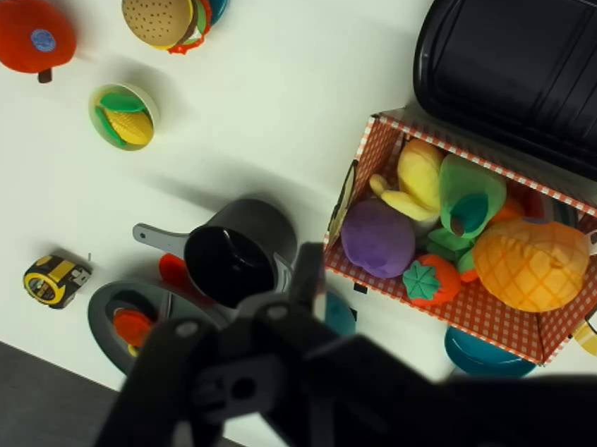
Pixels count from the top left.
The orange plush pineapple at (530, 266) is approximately 0.094 meters in width.
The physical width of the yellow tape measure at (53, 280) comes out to 0.068 meters.
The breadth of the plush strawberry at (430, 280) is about 0.052 meters.
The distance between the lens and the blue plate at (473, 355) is 0.656 meters.
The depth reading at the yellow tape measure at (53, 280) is 0.727 meters.
